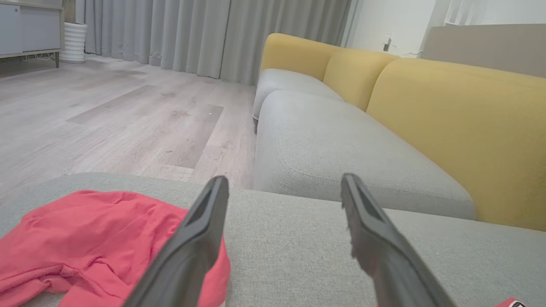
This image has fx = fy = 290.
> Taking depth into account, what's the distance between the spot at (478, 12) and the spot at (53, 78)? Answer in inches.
118.3 inches
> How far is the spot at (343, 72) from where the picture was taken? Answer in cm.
227.5 centimeters
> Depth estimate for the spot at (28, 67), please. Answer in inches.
96.0 inches
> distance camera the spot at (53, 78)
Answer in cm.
226.4 centimeters
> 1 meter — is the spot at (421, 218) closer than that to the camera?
yep
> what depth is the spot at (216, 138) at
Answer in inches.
69.3 inches
